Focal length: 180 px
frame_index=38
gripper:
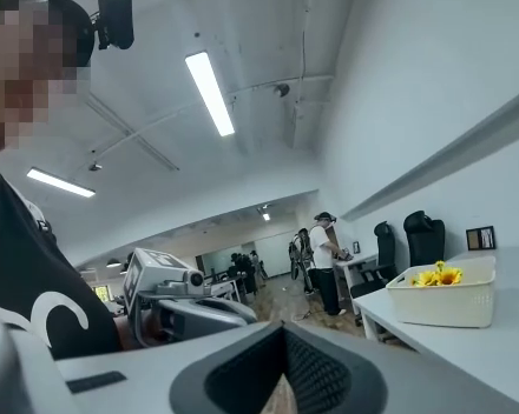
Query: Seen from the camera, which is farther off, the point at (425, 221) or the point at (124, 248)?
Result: The point at (124, 248) is the farther one.
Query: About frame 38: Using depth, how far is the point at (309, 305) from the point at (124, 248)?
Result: roughly 4.15 meters
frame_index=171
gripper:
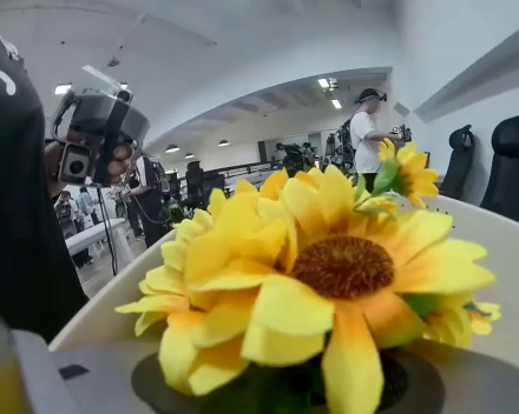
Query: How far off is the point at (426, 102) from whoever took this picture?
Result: Looks like 1.18 meters.
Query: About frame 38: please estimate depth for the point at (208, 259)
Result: 4.97 meters from the camera.
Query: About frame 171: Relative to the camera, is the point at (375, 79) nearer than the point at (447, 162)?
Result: no
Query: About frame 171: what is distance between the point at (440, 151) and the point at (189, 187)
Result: Somewhere around 3.77 meters.
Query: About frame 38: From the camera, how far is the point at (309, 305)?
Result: Somewhere near 2.89 meters.
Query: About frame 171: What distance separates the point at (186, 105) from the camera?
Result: Somewhere near 3.35 meters.
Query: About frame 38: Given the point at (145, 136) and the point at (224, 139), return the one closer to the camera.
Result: The point at (145, 136) is in front.
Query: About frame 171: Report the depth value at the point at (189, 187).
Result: Close to 3.39 meters.
